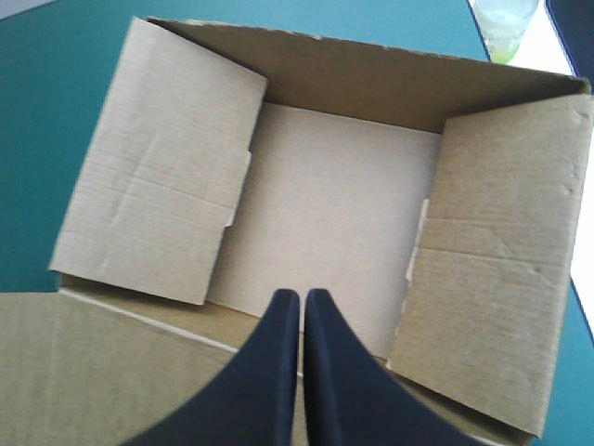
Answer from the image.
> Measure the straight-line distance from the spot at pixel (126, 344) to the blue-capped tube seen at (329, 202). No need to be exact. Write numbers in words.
not in view
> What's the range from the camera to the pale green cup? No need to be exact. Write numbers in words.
thirty-nine centimetres
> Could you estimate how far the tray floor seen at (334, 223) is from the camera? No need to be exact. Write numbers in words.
thirty-seven centimetres
